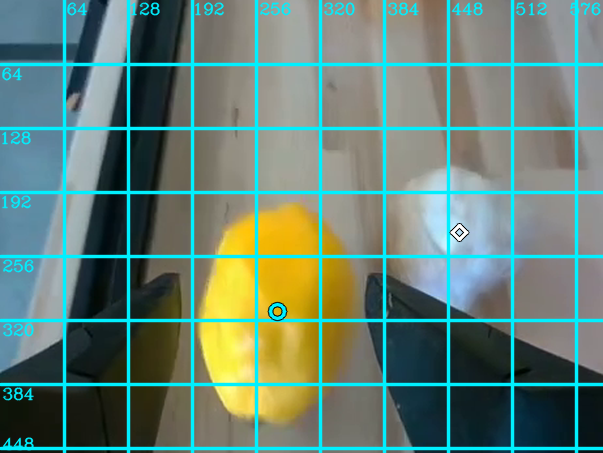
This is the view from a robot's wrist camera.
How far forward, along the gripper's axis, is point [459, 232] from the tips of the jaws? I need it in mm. 26
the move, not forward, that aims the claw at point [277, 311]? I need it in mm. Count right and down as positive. (0, 6)
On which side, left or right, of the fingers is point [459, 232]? right
